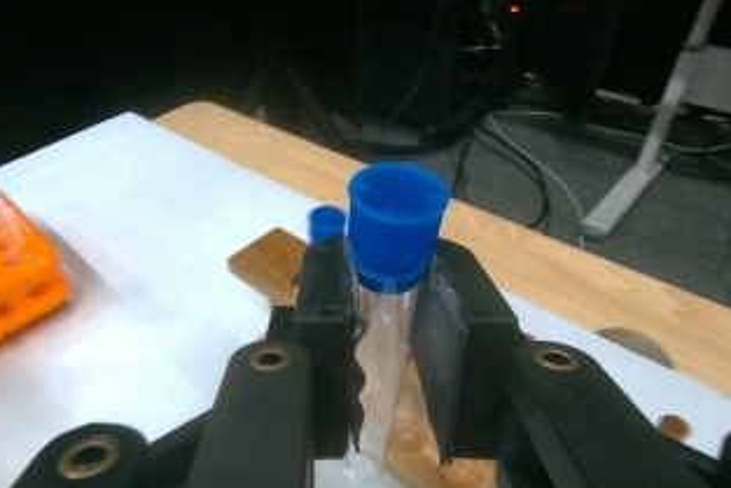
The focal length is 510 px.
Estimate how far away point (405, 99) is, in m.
1.615
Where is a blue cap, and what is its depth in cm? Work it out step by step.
Location: (398, 192)
Edges: (398, 162), (398, 290)
Size in pixels = 290 - 162 = 128 px
True size ≈ 1.9 cm
Depth = focal length × true size / size in pixels = 510 × 1.9 / 128 = 7.6 cm
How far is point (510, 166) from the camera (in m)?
1.628
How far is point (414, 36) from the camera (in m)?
1.477
